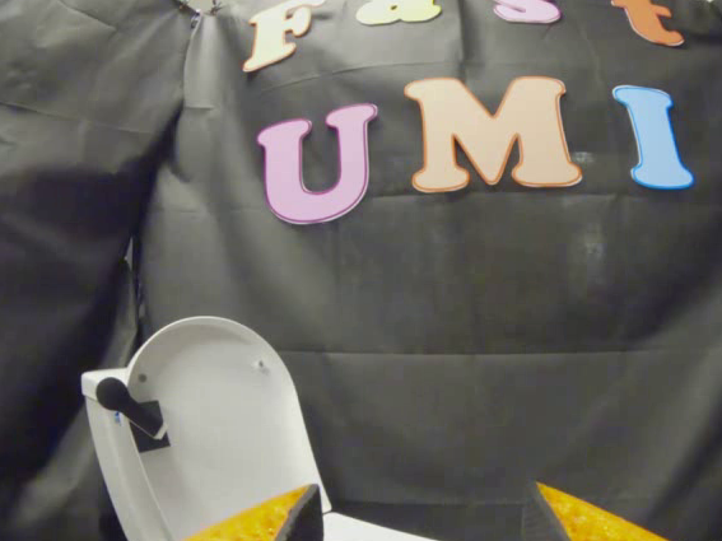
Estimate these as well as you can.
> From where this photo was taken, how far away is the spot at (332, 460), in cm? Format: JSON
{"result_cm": 81.1}
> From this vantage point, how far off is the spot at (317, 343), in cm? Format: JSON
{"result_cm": 87.1}
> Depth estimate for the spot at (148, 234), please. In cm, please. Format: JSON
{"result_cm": 98.2}
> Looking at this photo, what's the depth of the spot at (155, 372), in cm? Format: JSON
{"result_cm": 48.9}
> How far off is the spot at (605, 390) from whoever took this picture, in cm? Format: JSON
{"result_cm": 67.5}
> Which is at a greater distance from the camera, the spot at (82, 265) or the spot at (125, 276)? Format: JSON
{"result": "spot at (125, 276)"}
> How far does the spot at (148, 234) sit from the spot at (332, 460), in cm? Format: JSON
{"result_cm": 77.4}
